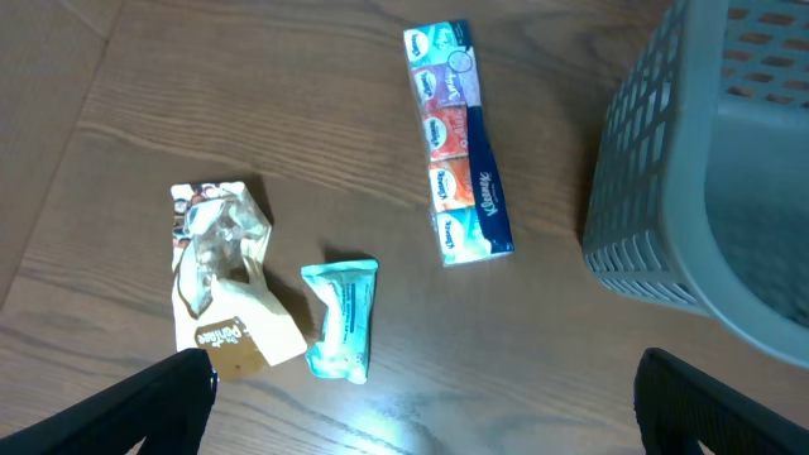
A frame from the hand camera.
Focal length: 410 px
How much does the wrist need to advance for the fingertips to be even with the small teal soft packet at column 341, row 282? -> 0.282 m.
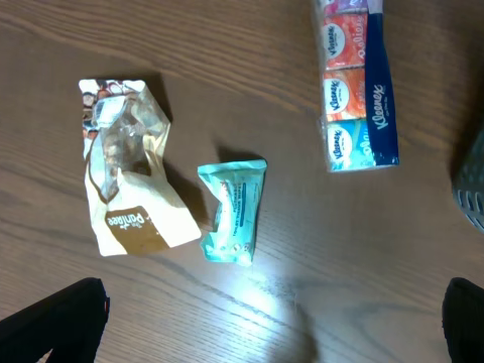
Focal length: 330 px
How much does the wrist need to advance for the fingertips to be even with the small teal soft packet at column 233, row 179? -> 0.261 m.
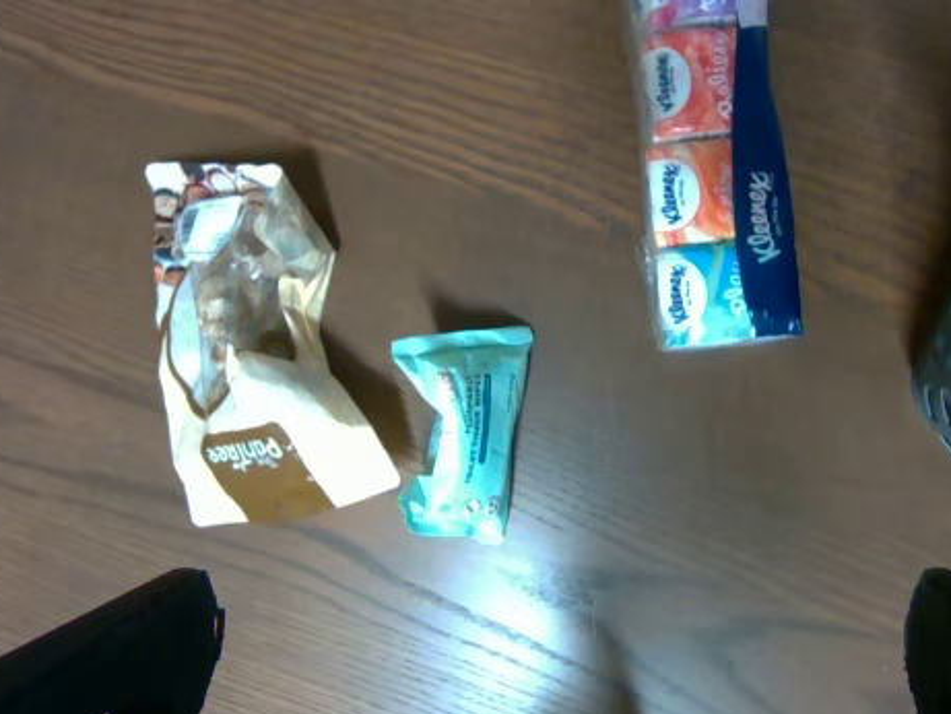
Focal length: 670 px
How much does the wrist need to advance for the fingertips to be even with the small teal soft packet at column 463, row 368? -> 0.259 m.
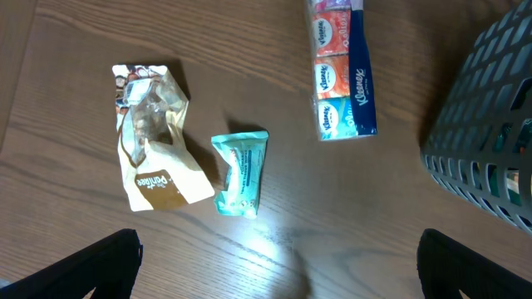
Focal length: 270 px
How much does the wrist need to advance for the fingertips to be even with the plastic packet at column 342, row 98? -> 0.263 m.
